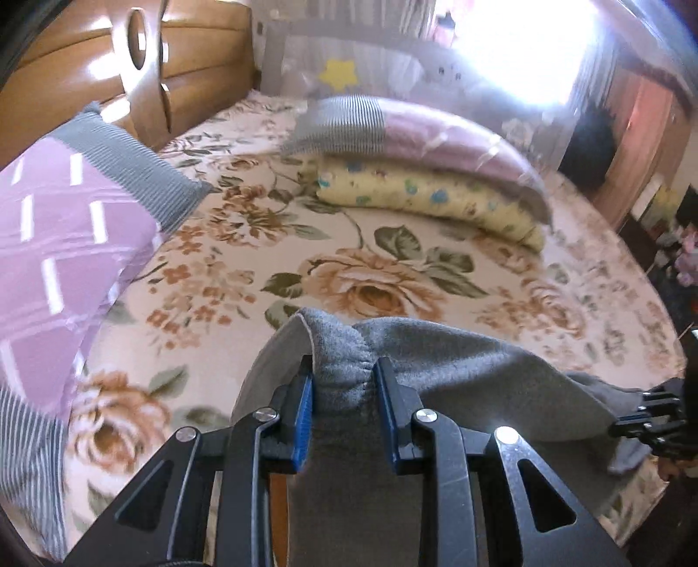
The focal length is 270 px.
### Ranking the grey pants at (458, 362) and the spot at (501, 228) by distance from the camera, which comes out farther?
the spot at (501, 228)

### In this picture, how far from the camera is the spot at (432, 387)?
about 0.121 m

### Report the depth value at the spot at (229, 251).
about 0.350 m

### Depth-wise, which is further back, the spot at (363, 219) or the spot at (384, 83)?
the spot at (384, 83)

